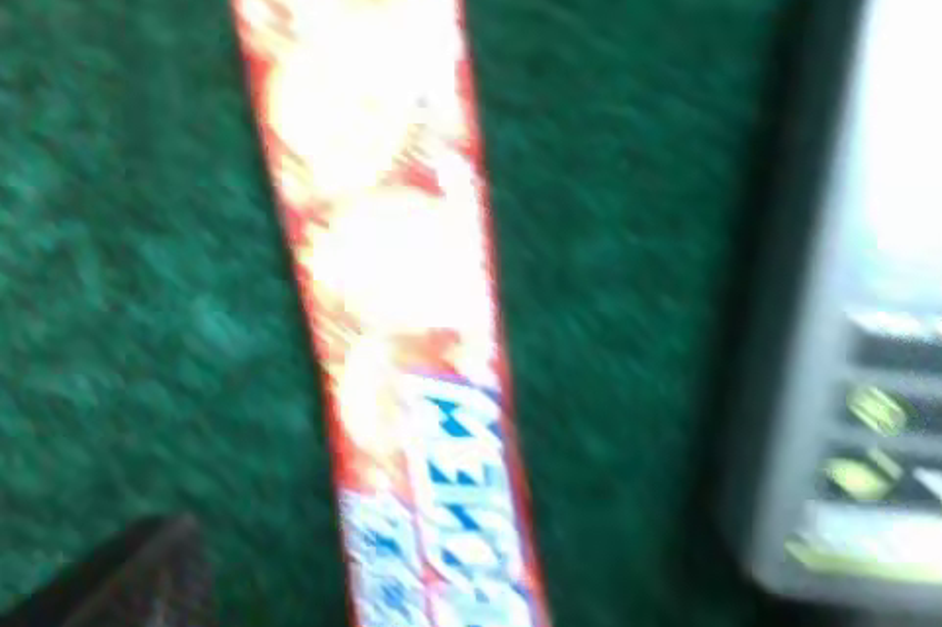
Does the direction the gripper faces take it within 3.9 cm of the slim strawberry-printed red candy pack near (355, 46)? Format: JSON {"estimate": false}
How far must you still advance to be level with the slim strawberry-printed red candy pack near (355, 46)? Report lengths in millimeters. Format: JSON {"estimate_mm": 69}
